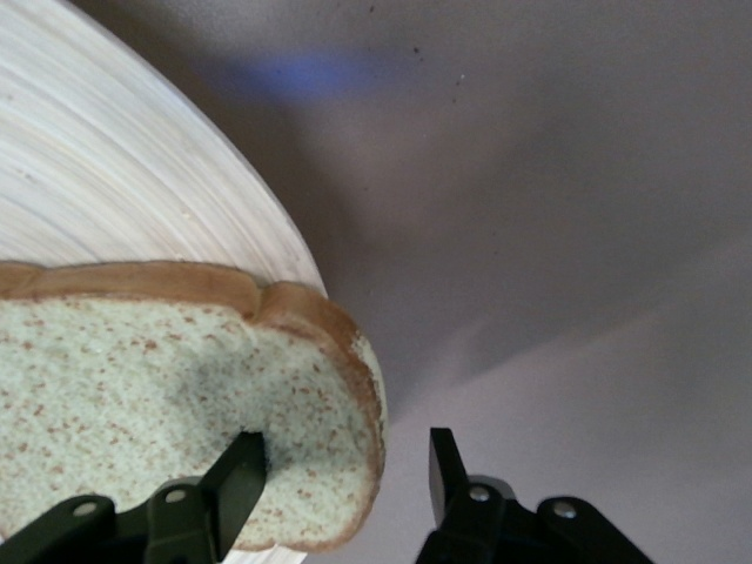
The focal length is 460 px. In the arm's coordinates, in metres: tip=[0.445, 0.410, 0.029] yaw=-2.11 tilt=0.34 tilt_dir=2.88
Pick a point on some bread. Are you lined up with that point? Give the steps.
Bread: pixel (136, 367)
Where the gripper would land: (349, 449)
Error right in the picture ≈ -0.060 m
Error up in the picture ≈ 0.047 m
Picture right, in the arm's axes = (cos(yaw), sin(yaw)) = (cos(-2.11), sin(-2.11)) = (-0.513, -0.858)
Picture up, in the arm's axes = (-sin(yaw), cos(yaw)) = (0.858, -0.513)
Move = error right × picture right + error up × picture up = -0.060 × (-0.513, -0.858) + 0.047 × (0.858, -0.513) = (0.071, 0.027) m
Goal = tip + move = (0.445, 0.410) + (0.071, 0.027) = (0.516, 0.437) m
Length of the move = √(0.071² + 0.027²) = 0.076 m
Lined up (within 0.02 m)? 0.076 ≥ 0.02, so no
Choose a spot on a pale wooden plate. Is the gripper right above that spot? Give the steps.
Pale wooden plate: pixel (119, 173)
Where the gripper would land: (349, 449)
Error right in the picture ≈ -0.056 m
Error up in the picture ≈ 0.101 m
Picture right, in the arm's axes = (cos(yaw), sin(yaw)) = (cos(-2.11), sin(-2.11)) = (-0.513, -0.858)
Picture up, in the arm's axes = (-sin(yaw), cos(yaw)) = (0.858, -0.513)
Move = error right × picture right + error up × picture up = -0.056 × (-0.513, -0.858) + 0.101 × (0.858, -0.513) = (0.115, -0.004) m
Goal = tip + move = (0.445, 0.410) + (0.115, -0.004) = (0.560, 0.406) m
Length of the move = √(0.115² + (-0.004)²) = 0.115 m
Lined up (within 0.02 m)? 0.115 ≥ 0.02, so no
